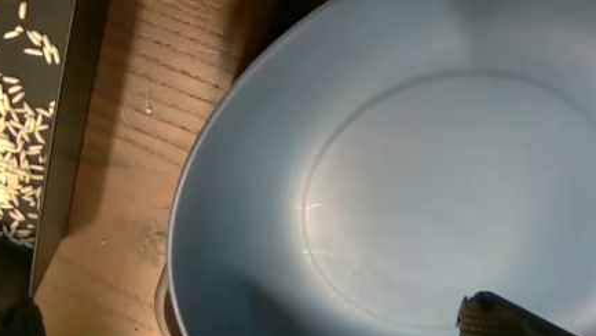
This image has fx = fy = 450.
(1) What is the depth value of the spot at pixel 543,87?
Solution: Roughly 161mm.
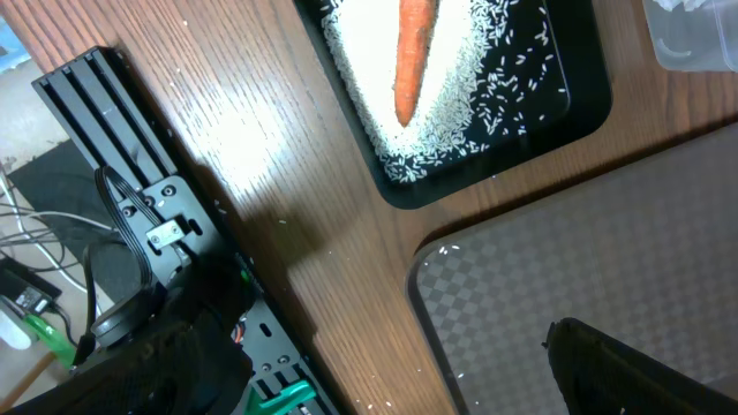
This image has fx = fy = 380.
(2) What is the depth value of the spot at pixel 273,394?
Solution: Roughly 368mm.
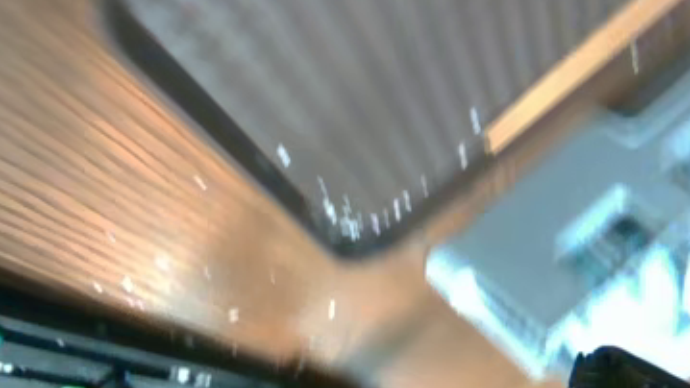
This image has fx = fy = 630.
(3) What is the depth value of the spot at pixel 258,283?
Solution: Roughly 384mm.
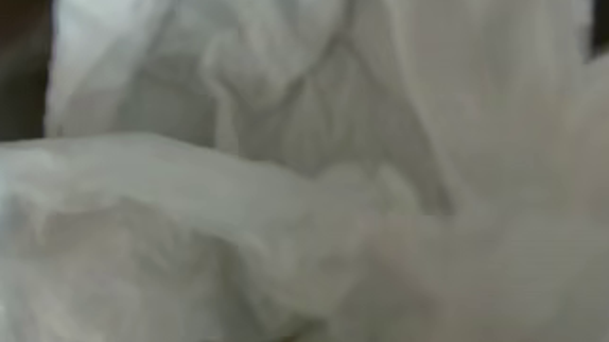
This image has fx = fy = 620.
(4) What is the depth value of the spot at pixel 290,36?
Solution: Roughly 74mm.
